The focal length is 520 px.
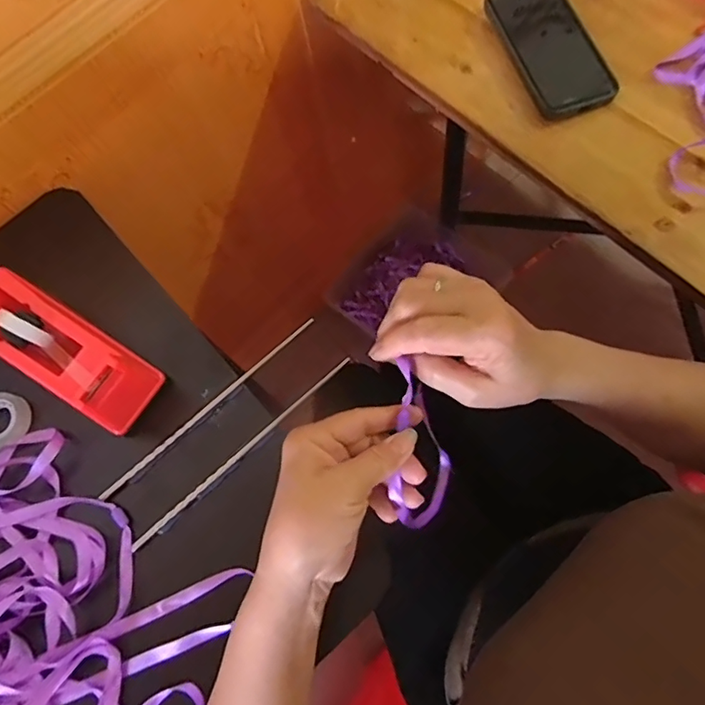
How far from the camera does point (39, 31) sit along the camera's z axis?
451mm

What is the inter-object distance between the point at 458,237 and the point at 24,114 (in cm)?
90.4

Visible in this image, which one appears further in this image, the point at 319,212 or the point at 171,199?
the point at 319,212

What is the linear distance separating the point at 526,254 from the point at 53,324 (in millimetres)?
1011

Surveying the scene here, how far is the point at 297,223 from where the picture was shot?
92.8cm

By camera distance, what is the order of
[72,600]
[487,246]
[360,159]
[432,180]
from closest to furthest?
[72,600] < [360,159] < [432,180] < [487,246]

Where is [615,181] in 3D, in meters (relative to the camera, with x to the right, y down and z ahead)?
(0.244, -0.159, 0.482)

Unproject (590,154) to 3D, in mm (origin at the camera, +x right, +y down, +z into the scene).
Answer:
(225, -187, 491)

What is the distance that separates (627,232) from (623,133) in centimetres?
10.6

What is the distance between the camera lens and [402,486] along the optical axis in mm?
335

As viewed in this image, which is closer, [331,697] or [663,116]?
[663,116]

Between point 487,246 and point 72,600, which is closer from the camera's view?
point 72,600

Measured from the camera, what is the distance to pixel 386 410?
1.129ft

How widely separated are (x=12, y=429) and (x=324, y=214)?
2.159ft

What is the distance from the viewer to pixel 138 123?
575 millimetres

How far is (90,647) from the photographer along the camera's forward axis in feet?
1.250

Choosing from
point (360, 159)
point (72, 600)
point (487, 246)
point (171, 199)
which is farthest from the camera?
point (487, 246)

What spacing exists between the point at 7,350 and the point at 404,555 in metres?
0.403

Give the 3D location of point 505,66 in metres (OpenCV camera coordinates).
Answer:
(0.155, -0.292, 0.529)

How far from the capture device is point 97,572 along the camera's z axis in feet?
1.286

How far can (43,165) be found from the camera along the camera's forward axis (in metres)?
0.534

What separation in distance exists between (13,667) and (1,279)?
292 millimetres

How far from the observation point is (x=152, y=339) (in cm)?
65.3
